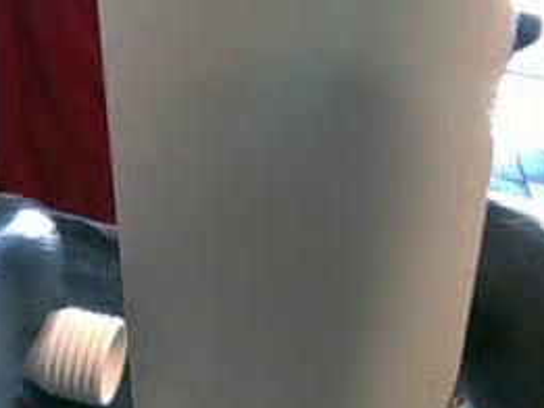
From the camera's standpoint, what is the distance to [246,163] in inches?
2.85

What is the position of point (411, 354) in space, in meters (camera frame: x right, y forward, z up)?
(0.013, 0.081, -0.014)

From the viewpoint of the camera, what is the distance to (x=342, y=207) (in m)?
0.073

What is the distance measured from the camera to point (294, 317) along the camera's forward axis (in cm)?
7.8

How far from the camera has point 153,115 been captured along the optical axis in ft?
0.243

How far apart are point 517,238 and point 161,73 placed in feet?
0.127

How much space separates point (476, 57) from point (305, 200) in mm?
18

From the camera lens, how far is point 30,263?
8.3cm

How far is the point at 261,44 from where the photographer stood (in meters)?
0.068

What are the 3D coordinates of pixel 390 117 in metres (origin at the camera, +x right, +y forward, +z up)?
(0.010, 0.070, 0.007)

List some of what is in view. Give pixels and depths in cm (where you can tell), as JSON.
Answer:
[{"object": "leg", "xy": [303, 188], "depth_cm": 7.2}, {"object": "red garment", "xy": [36, 40]}]

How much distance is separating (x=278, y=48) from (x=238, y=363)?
0.101ft

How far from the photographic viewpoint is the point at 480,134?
0.248 ft

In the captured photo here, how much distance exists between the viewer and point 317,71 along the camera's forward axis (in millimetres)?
68
